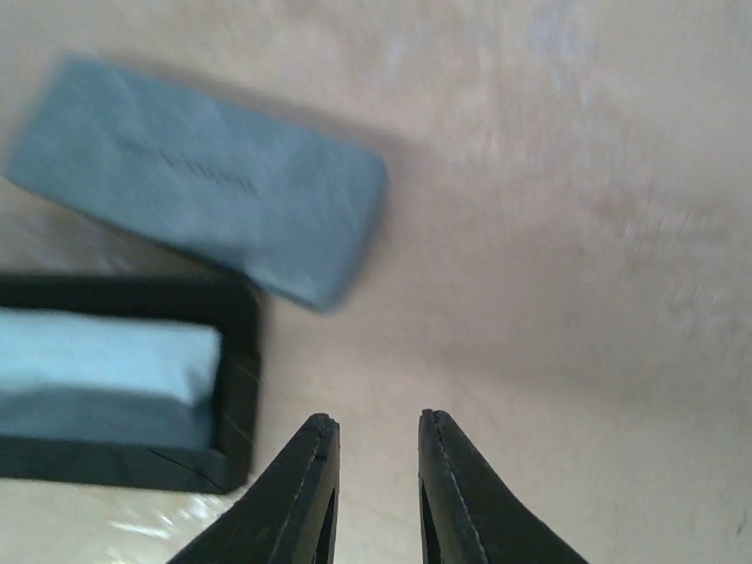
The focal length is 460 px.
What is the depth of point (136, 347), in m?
0.193
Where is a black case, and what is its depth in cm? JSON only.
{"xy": [223, 304], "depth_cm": 19.1}
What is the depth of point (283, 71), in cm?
23.2
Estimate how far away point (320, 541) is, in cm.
8.3
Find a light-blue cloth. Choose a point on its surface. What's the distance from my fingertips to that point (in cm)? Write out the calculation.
Where the fingertips would meet: at (379, 439), depth ≈ 9.6 cm
Light-blue cloth: at (230, 185), depth ≈ 18.3 cm
Forward = object depth − fingertip depth = 18.3 − 9.6 = 8.7 cm
Right of the fingertips ≈ -5.9 cm
Down from the fingertips ≈ -7.1 cm
Straight-line distance = √(forward² + right² + down²) = √(8.7² + (-5.9)² + (-7.1)²) = 12.7 cm
